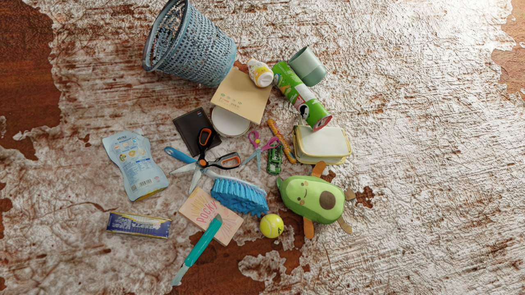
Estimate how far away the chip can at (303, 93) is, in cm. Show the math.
Opposite edges: (275, 64), (324, 126)
Real size parallel to the image plane: about 23.8 cm
Size in the image = sqrt((324 - 275)^2 + (126 - 64)^2) = 79 px
Focal length: about 380 px
Distance from the camera = focal length * real size / size in the image = 380 * 23.8 / 79 = 114.5 cm
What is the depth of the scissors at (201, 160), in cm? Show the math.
Opposite edges: (210, 129), (170, 174)
Real size parallel to the image plane: about 15.9 cm
Size in the image = sqrt((210 - 170)^2 + (174 - 129)^2) = 60 px
Distance from the camera = focal length * real size / size in the image = 380 * 15.9 / 60 = 100.7 cm
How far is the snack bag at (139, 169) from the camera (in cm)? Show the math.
Opposite edges: (119, 132), (150, 195)
Real size parallel to the image plane: about 18.5 cm
Size in the image = sqrt((150 - 119)^2 + (195 - 132)^2) = 70 px
Distance from the camera = focal length * real size / size in the image = 380 * 18.5 / 70 = 100.4 cm
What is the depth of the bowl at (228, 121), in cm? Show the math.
Opposite edges: (211, 112), (248, 129)
Real size parallel to the image plane: about 11.6 cm
Size in the image = sqrt((248 - 211)^2 + (129 - 112)^2) = 41 px
Distance from the camera = focal length * real size / size in the image = 380 * 11.6 / 41 = 107.5 cm
